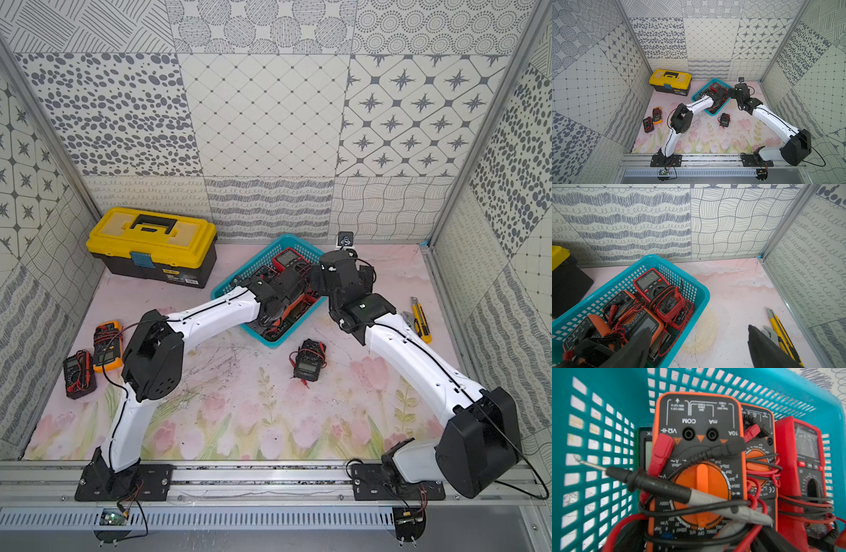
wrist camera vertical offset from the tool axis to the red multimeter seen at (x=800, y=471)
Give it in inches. up: 0.5 inches
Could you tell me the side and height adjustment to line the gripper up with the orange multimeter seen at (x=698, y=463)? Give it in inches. right: 0.0 inches and up: 2.0 inches
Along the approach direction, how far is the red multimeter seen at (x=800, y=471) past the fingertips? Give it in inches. 2.0 inches
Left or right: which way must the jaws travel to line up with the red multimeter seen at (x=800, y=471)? right
